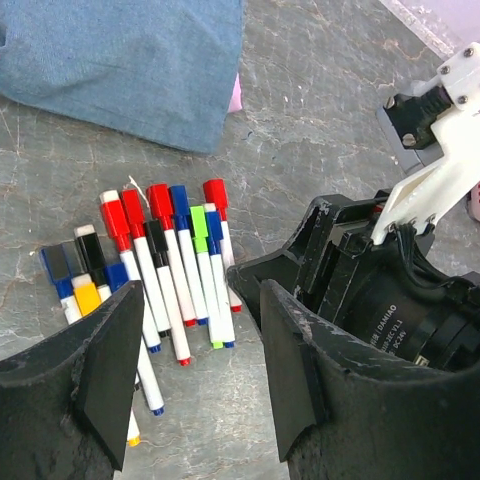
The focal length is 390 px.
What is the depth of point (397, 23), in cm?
50.7
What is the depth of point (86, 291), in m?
0.244
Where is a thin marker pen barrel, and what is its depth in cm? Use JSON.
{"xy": [157, 192], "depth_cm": 28.0}
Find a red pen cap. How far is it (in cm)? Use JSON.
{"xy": [113, 212], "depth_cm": 26.1}
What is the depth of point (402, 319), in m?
0.178
